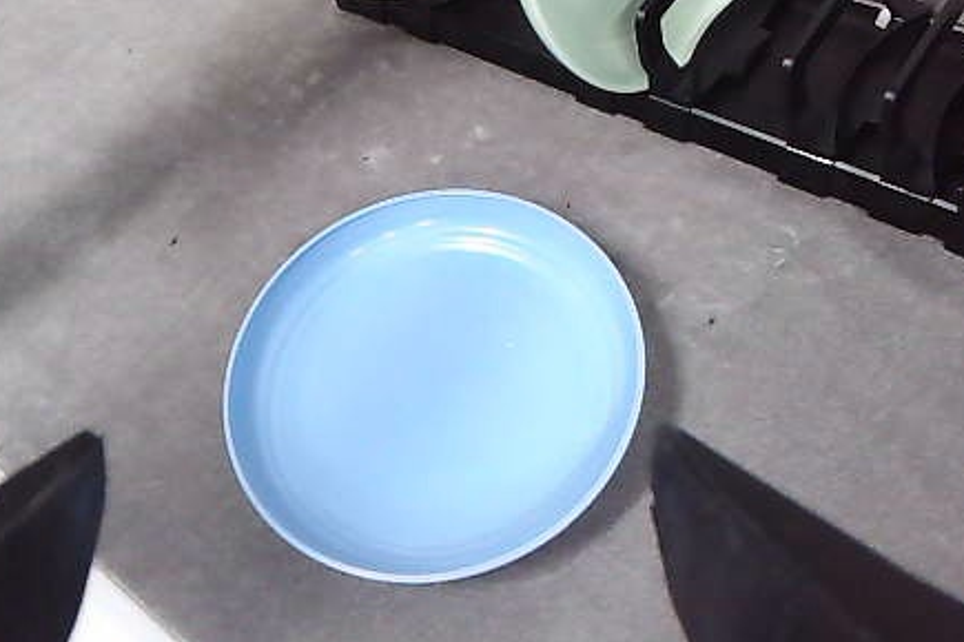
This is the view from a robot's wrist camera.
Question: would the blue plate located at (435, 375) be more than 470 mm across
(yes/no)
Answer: No.

